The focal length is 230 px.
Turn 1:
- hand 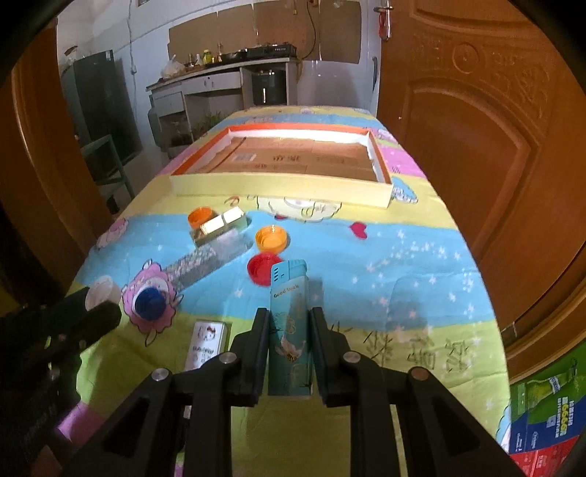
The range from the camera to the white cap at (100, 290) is 0.110 metres.
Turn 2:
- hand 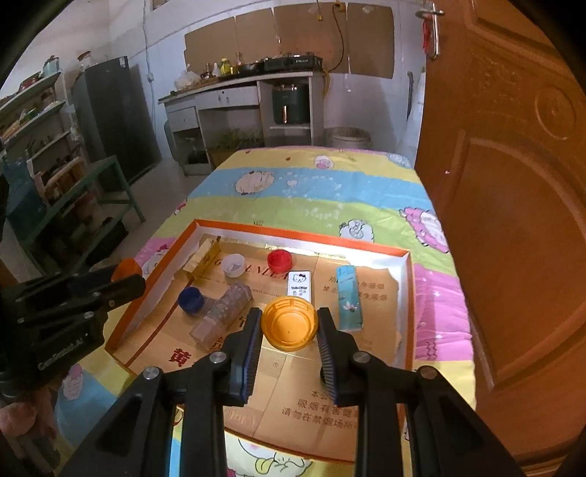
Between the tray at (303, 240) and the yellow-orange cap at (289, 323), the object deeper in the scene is the tray.
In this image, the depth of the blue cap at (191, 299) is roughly 0.237 metres.
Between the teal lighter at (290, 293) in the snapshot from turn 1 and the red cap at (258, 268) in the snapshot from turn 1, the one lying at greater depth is the red cap.
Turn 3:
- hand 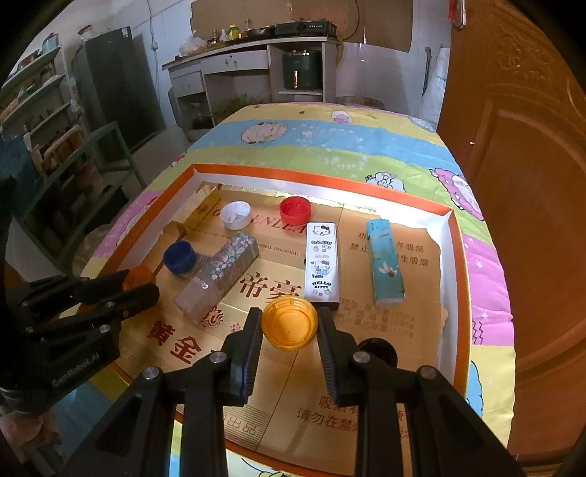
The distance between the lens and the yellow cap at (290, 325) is 0.111 metres.
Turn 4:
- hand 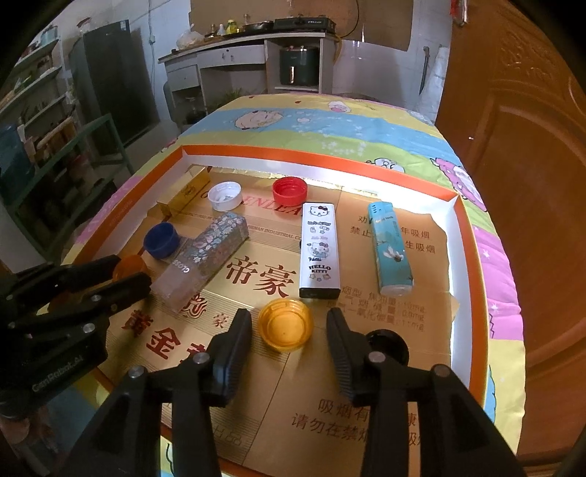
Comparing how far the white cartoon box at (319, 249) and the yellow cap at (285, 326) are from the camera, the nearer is the yellow cap.
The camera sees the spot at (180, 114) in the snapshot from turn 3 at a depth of 1.428 metres.
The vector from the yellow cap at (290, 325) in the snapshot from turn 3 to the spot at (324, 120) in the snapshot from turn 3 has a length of 0.416 metres.
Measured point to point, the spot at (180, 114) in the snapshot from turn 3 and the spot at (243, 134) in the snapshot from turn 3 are 1.649 metres apart.
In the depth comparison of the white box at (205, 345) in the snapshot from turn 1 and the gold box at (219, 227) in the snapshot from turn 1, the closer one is the white box.
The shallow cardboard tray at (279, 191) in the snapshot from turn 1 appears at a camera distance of 0.269 metres.
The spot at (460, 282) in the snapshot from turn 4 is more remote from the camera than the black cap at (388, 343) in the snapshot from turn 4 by 0.021 metres.
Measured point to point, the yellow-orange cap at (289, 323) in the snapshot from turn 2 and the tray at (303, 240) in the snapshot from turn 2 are 0.174 metres apart.
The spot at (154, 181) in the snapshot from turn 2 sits 1.851 metres from the camera.
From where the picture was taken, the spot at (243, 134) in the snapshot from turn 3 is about 0.371 metres away.
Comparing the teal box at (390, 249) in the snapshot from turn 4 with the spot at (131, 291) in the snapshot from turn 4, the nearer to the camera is the spot at (131, 291) in the snapshot from turn 4.
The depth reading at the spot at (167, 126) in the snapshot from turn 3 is 2.087 metres.
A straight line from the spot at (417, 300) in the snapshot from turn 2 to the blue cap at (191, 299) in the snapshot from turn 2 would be 0.261 metres long.
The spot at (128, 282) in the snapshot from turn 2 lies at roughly 0.136 metres from the camera.
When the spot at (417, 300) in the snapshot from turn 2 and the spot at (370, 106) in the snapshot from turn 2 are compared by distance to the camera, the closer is the spot at (417, 300) in the snapshot from turn 2.
